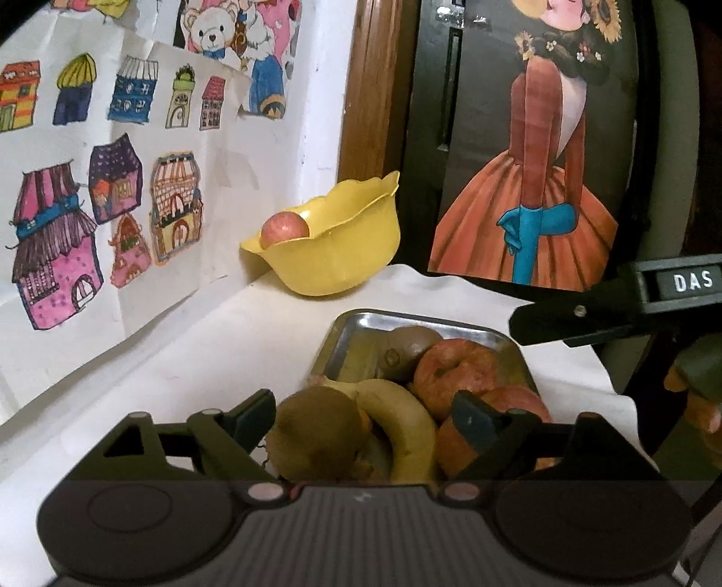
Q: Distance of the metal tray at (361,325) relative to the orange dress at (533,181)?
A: 66.1 cm
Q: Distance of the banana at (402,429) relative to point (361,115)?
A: 49.2 cm
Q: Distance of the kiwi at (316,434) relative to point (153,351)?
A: 21.8 cm
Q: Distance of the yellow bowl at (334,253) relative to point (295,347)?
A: 10.7 cm
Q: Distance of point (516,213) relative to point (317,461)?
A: 81.1 cm
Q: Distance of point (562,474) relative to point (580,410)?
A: 27.6 cm
